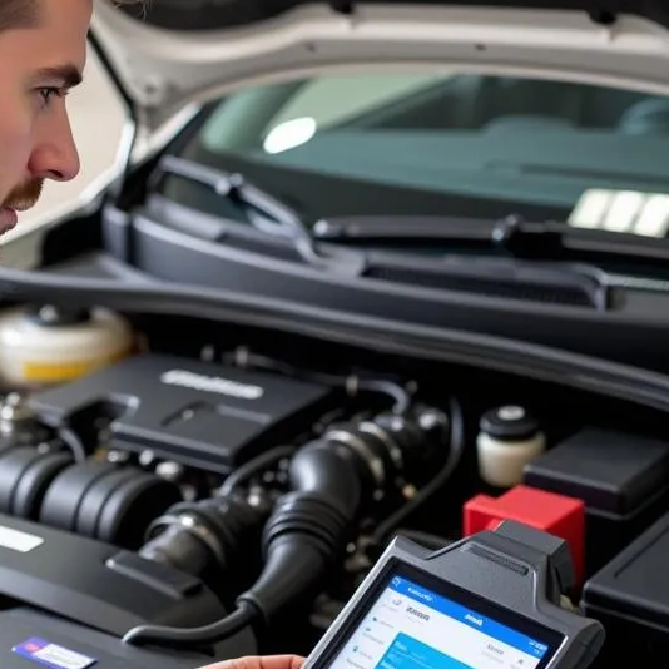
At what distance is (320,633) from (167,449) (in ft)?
1.34

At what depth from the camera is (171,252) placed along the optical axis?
259cm

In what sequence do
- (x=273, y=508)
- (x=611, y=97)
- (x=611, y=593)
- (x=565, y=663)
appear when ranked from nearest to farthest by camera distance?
1. (x=565, y=663)
2. (x=611, y=593)
3. (x=273, y=508)
4. (x=611, y=97)

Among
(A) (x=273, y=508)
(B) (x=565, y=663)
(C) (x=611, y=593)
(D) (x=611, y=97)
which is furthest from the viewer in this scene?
(D) (x=611, y=97)

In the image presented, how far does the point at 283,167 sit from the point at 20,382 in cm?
58

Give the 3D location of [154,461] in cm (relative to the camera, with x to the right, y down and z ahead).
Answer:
(-26, 19, 233)

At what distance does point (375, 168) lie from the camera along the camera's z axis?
2.66 metres

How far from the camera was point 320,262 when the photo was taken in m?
2.42

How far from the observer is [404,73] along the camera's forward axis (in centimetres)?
267

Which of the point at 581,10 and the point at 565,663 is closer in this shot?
the point at 565,663

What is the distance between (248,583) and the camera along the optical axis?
2107 millimetres

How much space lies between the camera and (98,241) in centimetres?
286

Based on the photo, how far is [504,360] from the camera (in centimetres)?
217

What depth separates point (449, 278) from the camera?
7.71ft

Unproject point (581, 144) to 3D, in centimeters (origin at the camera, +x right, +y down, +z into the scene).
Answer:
(39, -30, 258)

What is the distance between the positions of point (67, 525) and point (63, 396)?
0.35m

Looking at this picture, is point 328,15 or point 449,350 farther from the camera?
point 328,15

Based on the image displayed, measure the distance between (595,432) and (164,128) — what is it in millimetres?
1106

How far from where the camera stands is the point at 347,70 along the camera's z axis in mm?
2713

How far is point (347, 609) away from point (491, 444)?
0.67m

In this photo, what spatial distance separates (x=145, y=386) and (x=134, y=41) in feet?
2.34

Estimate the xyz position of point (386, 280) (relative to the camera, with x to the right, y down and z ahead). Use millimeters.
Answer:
(77, -81, 2382)

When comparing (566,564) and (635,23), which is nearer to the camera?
(566,564)
